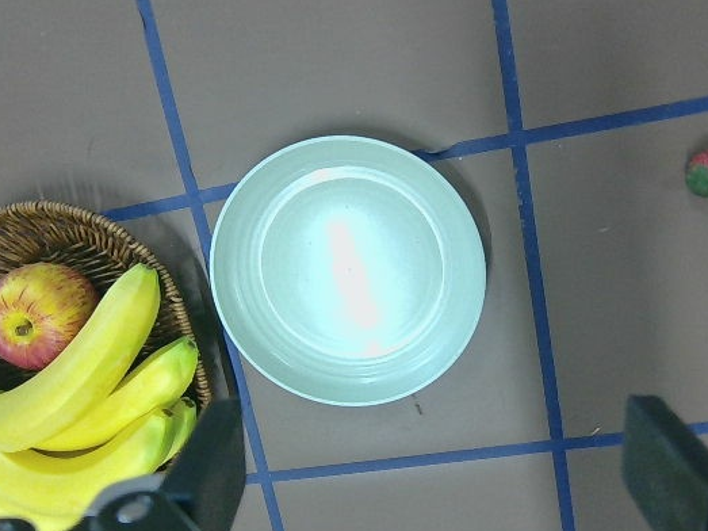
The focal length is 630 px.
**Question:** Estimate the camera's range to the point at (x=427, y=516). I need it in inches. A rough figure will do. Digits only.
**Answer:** 20

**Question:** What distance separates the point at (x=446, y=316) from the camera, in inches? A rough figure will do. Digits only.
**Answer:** 18

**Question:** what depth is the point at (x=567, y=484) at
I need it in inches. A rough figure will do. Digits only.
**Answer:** 19

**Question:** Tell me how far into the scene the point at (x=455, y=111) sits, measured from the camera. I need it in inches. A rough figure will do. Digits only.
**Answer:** 17

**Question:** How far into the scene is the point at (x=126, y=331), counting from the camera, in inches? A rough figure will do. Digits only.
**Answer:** 17

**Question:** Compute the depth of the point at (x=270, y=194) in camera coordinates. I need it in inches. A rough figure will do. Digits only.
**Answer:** 18

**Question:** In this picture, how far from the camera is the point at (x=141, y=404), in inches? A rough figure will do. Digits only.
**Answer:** 18

